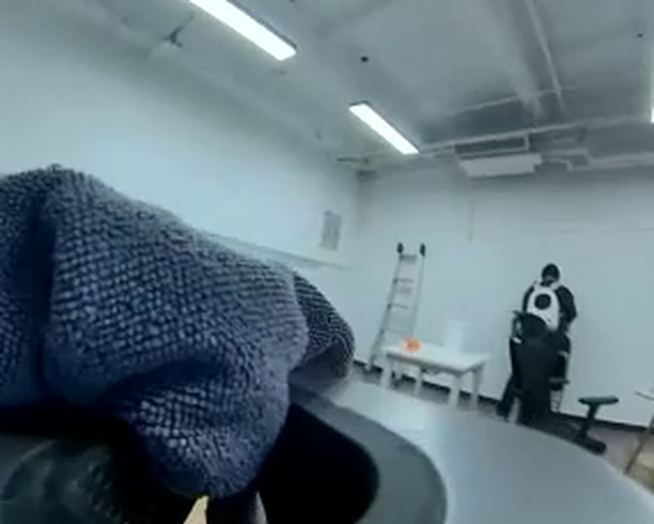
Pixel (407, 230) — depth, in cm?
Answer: 523.4
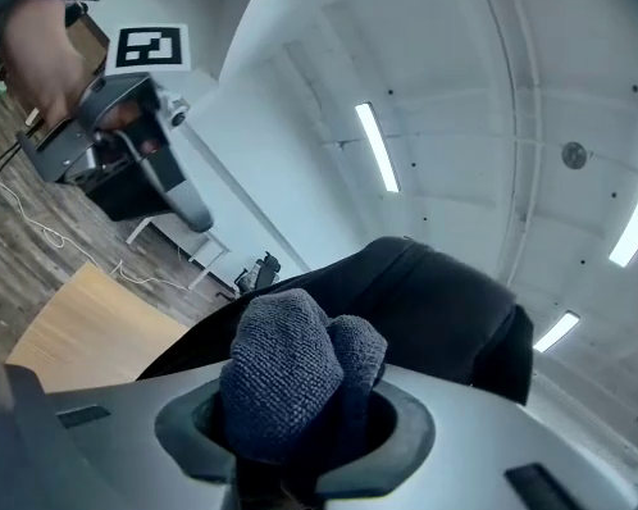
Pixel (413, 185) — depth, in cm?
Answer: 295.1
